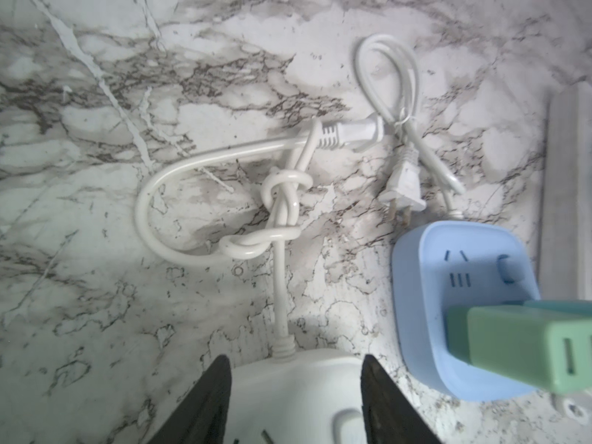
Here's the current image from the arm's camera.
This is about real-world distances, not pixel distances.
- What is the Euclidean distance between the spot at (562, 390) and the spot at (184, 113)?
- About 8.3 in
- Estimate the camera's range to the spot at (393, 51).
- About 8.6 in
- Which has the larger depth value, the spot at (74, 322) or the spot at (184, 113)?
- The spot at (184, 113)
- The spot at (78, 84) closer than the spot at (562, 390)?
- No
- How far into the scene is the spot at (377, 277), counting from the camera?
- About 6.4 in
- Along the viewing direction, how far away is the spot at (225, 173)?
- About 5.8 in
